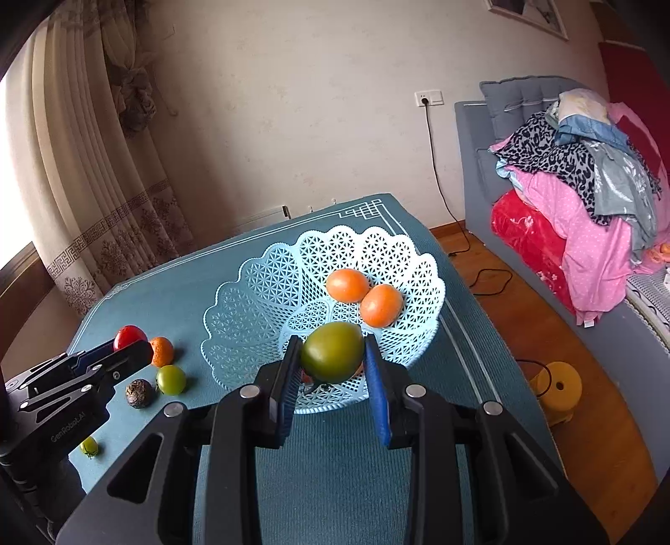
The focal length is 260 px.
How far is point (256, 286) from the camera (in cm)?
28.5
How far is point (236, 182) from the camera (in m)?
1.302
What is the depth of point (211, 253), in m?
0.504
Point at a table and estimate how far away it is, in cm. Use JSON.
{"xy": [343, 470], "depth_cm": 14.5}
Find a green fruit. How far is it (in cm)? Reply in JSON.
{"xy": [170, 379], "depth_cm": 21.9}
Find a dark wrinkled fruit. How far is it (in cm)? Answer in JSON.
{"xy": [140, 392], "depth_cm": 21.6}
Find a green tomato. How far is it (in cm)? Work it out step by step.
Location: (331, 352)
Edges: (328, 323), (336, 384)
Size in pixels = sqrt((336 - 328)**2 + (384 - 323)**2) = 62 px
Real size ~ 2.8 cm
Distance = focal length * real size / size in pixels = 260 * 2.8 / 62 = 11.7 cm
